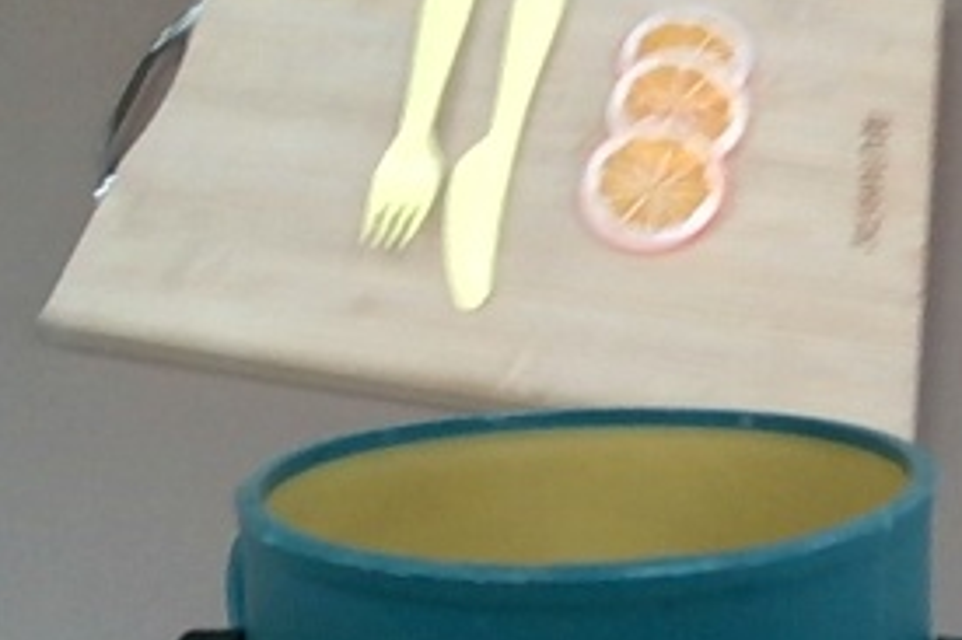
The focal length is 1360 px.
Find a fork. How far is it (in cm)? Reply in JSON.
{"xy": [404, 187], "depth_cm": 54.1}
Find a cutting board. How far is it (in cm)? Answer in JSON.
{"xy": [218, 257], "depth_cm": 52.7}
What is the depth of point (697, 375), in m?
0.499
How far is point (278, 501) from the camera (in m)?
0.155
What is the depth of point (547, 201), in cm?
54.2
